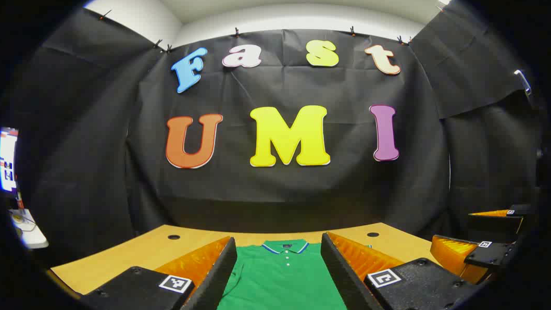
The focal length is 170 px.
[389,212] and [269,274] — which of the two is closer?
[269,274]

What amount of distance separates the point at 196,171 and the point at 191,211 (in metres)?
0.216

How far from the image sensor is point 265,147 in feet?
2.301

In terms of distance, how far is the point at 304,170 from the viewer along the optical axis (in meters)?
0.674

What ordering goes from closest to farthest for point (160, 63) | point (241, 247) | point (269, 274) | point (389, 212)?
point (269, 274), point (241, 247), point (389, 212), point (160, 63)

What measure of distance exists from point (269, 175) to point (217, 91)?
21.39 inches

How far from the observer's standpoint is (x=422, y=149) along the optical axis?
564mm

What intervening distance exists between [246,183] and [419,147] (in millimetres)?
829

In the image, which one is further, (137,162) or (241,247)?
(137,162)

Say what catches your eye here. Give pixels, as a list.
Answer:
- table [119, 261]
- small square black-and-white marker tag [175, 284]

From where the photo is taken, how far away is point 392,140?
0.636 m

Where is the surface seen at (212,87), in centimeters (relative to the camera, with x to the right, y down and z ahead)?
(-33.0, -40.0, 76.4)

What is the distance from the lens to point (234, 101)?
751 mm

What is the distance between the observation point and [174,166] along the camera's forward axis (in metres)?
0.696

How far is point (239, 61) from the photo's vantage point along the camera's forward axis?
770 millimetres

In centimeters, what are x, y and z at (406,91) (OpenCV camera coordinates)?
(68.8, -37.8, 61.9)

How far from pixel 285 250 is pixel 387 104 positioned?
84.6cm

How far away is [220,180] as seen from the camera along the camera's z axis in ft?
2.250
